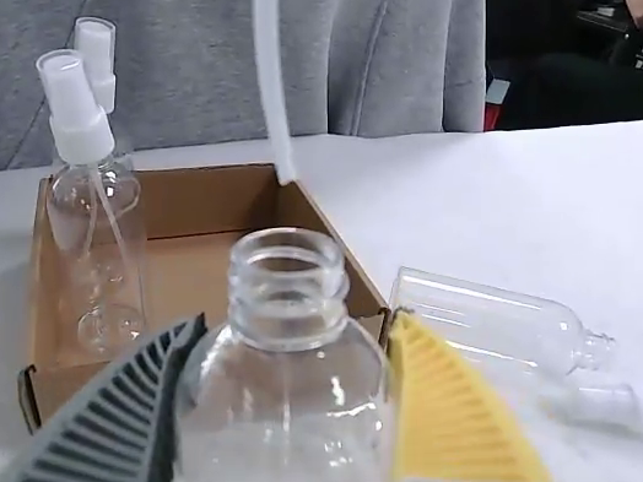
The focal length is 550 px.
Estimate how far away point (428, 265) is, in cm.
34.2
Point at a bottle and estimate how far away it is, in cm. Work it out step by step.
Location: (285, 409)
Edge pixels: (185, 365), (390, 371)
Size in pixels = √((390 - 185)² + (371 - 365)²) = 205 px
True size ≈ 4.9 cm
Depth = focal length × true size / size in pixels = 550 × 4.9 / 205 = 13.1 cm
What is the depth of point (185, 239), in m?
0.36
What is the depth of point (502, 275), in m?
0.34
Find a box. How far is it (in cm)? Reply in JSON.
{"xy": [200, 209], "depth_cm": 36.0}
